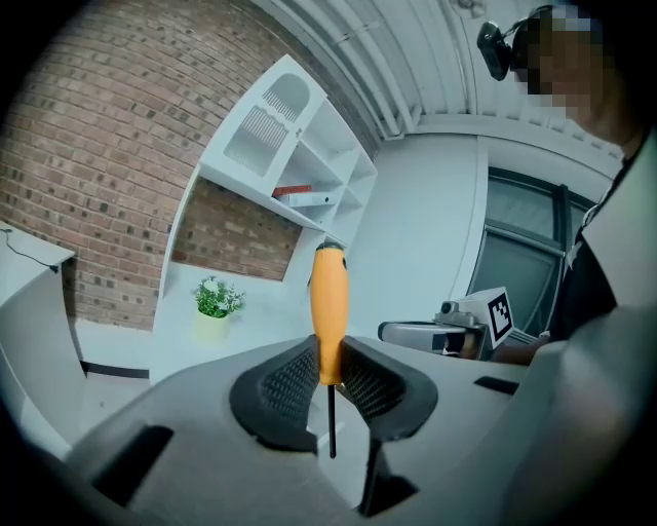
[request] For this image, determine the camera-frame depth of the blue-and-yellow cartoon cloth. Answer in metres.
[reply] No blue-and-yellow cartoon cloth in view, so I can't say.
